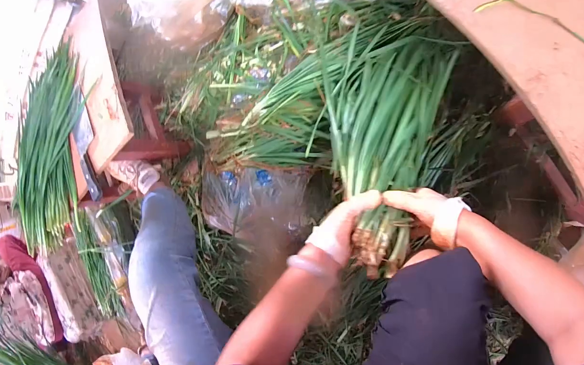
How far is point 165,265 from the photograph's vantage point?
1.387 ft

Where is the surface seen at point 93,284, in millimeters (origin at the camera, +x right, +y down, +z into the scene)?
(-780, 388, 905)

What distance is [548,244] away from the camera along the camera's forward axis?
1.535 feet

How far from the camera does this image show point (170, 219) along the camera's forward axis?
0.552 meters

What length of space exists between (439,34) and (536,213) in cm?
45.1

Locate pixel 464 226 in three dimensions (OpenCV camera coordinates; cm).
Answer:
(21.0, 5.3, 31.1)

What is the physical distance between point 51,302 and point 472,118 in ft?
5.807

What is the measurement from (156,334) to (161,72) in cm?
78.7

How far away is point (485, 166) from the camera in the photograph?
55.6cm

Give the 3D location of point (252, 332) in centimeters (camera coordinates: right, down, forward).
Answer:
(-5.1, 18.6, 32.9)

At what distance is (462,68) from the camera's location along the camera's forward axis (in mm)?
543

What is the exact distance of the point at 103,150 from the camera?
44.6 centimetres

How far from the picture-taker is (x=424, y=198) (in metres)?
0.363

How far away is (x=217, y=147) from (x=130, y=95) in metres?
0.405

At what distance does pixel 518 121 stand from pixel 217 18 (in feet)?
2.577

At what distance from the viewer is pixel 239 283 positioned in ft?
2.680

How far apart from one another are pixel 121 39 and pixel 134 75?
221 millimetres

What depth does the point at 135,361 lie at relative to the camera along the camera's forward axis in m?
0.531
